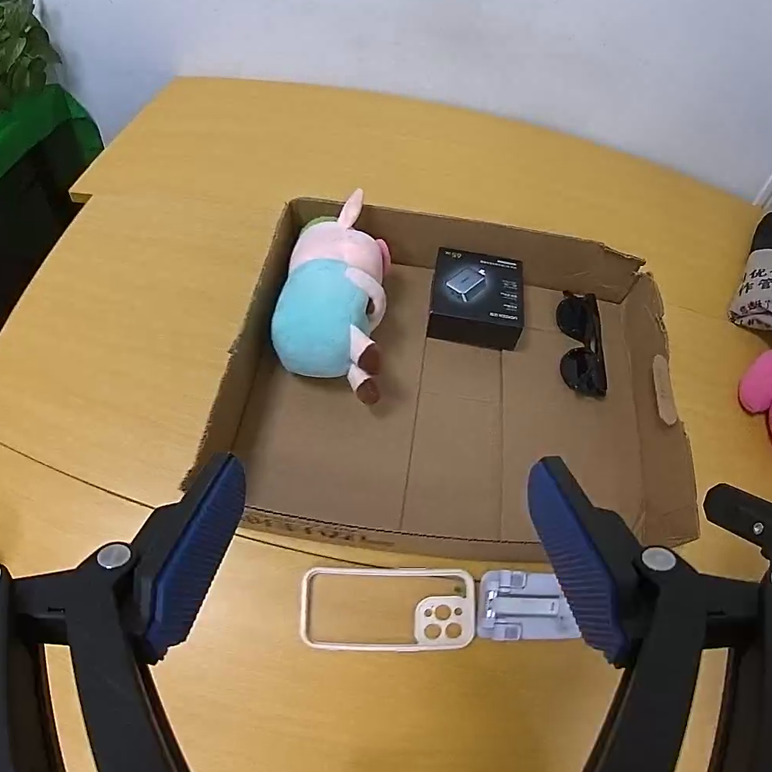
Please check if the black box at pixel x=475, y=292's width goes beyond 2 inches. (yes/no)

yes

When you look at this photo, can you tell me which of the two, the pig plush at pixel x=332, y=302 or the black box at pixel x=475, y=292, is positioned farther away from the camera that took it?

The black box lies farther out.

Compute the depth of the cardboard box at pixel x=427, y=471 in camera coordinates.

The camera is 17.7 inches from the cardboard box at pixel x=427, y=471.

